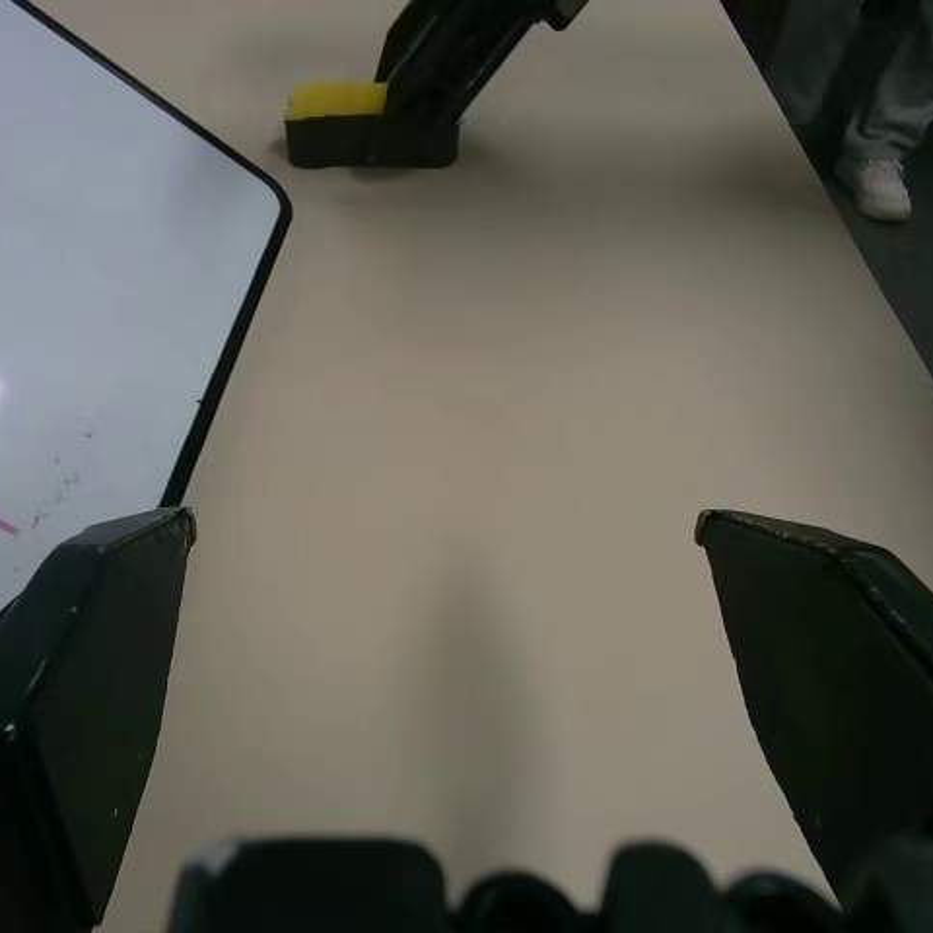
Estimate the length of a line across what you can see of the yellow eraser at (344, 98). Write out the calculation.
Actual size ~ 3.7 cm
Edges: (289, 102), (386, 96)
Apparent size = sqrt((386 - 289)**2 + (102 - 96)**2) = 97 px
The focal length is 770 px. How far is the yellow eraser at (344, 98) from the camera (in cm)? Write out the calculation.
Depth = focal length * actual size / apparent size = 770 * 3.7 / 97 = 29.4 cm
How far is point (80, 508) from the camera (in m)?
0.170
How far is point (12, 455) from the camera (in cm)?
16.7
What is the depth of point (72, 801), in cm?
6.4
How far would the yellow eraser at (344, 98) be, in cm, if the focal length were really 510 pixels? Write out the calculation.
Depth = focal length * actual size / apparent size = 510 * 3.7 / 97 = 19.5 cm
